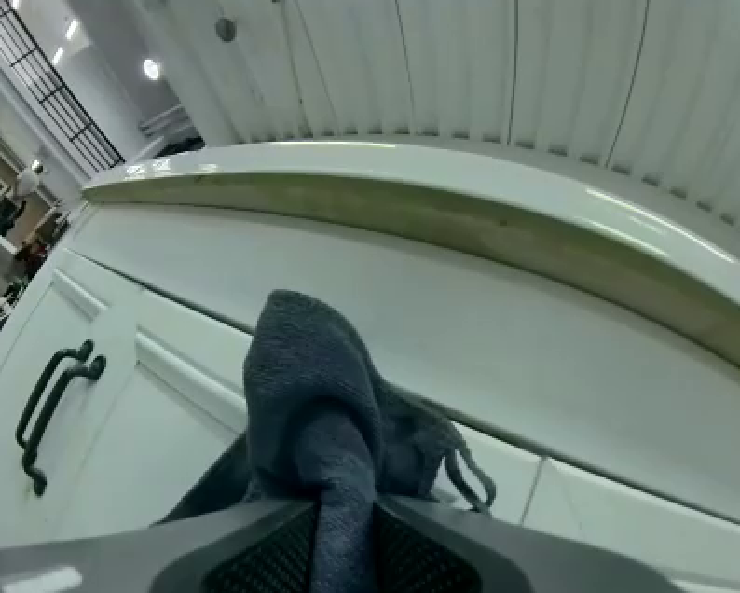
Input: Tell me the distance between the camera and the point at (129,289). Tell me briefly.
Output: Around 19.4cm.
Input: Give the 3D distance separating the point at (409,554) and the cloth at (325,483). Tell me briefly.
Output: They're about 3.8cm apart.
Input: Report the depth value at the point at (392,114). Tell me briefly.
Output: The depth is 209.4cm.
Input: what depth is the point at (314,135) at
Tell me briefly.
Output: Maybe 248.8cm.
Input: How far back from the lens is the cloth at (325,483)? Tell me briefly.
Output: That's 8.5cm.
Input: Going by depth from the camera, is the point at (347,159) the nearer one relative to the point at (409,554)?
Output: nope
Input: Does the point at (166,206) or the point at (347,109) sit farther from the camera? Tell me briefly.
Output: It would be the point at (347,109).
